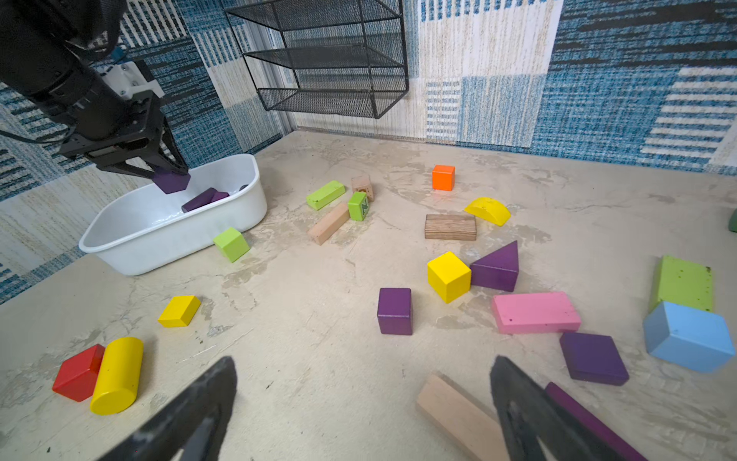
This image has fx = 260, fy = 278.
Prompt: To push the yellow cube at (449, 274) away from the purple block at (595, 363), should I put my hand on the left or right side of the yellow cube at (449, 274), as seen from the camera?
(a) right
(b) left
Response: (a) right

Prompt: If someone looked at this image through the back of the sheet, on which side of the yellow cube at (449, 274) would they see the purple block at (595, 363), right or left?
(a) left
(b) right
Response: (a) left

